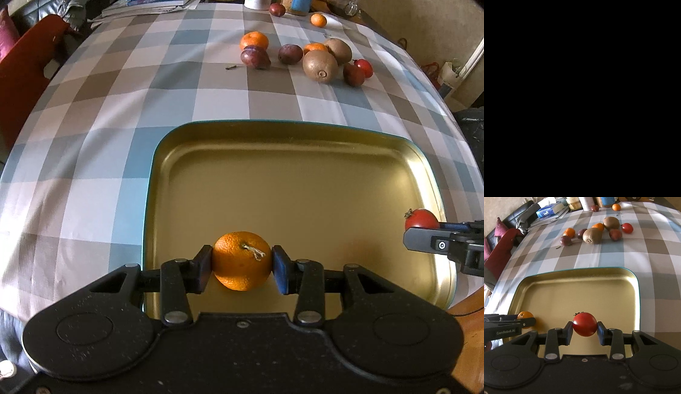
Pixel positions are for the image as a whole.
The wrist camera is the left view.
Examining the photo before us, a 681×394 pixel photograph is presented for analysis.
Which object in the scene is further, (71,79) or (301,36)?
(301,36)

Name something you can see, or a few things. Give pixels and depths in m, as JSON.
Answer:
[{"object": "gold tray", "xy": [290, 157], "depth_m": 0.224}, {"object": "tomato", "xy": [362, 67], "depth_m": 0.304}, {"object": "counter", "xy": [121, 100], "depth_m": 0.241}]

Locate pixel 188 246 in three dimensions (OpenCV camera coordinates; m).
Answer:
(-0.046, 0.040, 0.178)

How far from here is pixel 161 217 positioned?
0.595 feet

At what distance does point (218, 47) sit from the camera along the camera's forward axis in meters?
0.306

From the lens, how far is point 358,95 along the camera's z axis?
0.296 metres

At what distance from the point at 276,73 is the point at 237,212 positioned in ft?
0.713

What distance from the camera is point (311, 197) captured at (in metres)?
0.210

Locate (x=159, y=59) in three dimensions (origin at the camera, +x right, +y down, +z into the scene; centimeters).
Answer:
(-12.9, -21.0, 28.1)

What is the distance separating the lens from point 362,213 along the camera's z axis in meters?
0.211

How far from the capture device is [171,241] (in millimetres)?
178

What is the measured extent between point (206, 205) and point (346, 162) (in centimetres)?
15.8

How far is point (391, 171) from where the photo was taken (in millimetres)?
239

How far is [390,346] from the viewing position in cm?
4.1

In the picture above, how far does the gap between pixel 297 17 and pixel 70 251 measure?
2.047 feet

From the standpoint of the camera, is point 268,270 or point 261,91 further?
point 261,91

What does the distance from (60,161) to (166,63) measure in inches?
7.97

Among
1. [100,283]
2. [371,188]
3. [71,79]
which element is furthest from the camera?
[71,79]
